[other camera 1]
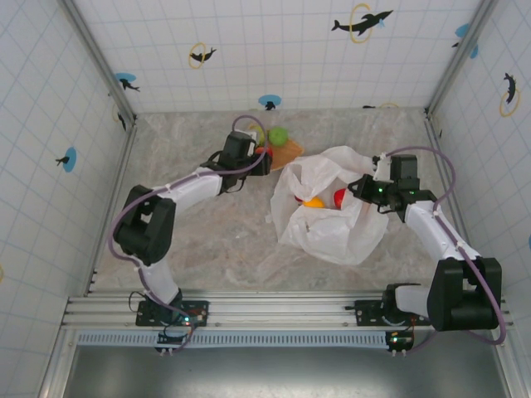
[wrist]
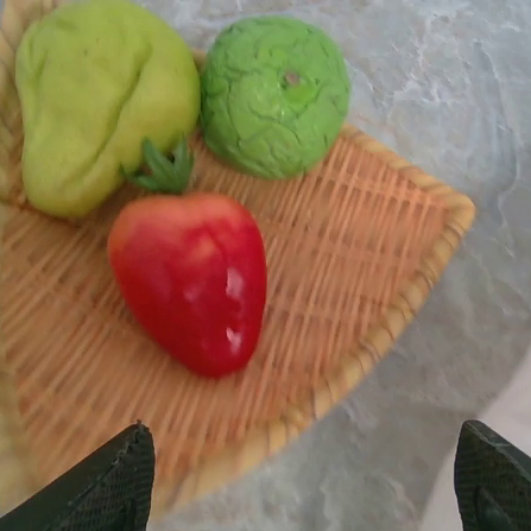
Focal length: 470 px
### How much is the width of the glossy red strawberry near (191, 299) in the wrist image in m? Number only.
0.055

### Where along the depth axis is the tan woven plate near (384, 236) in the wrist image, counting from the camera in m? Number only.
0.237

